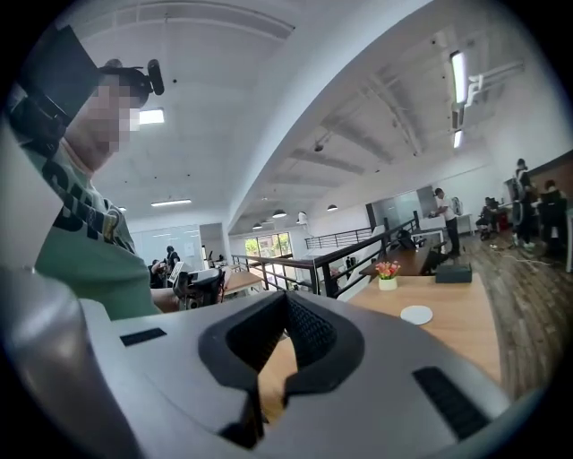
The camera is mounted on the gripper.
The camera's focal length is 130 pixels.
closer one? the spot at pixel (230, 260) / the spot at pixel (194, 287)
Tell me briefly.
Pretty sure it's the spot at pixel (194, 287).
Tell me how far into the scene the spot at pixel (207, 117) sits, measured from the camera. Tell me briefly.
Roughly 192 cm.
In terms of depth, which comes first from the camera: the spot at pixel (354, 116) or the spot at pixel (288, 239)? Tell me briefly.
The closer one is the spot at pixel (354, 116).
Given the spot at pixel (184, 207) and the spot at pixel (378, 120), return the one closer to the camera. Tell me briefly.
The spot at pixel (378, 120) is closer to the camera.
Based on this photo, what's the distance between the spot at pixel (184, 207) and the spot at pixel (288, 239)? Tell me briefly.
Estimated: 566 cm.
